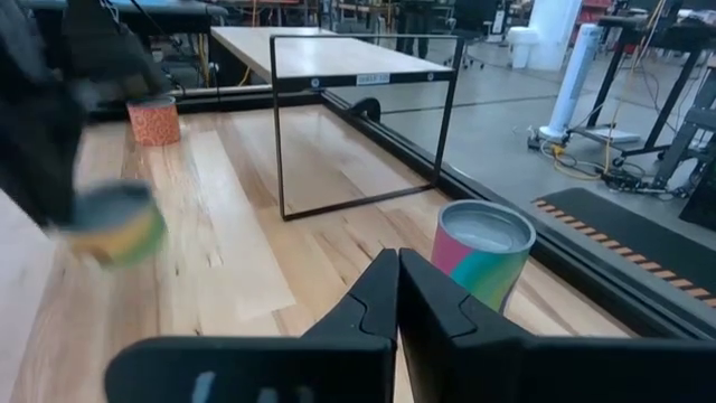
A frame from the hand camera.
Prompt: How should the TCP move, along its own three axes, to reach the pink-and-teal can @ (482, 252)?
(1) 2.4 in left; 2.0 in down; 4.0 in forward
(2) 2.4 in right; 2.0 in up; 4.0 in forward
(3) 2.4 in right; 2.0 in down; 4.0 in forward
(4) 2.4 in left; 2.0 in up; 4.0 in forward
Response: 3

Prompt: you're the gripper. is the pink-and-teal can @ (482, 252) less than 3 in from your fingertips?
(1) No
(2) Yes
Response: 1

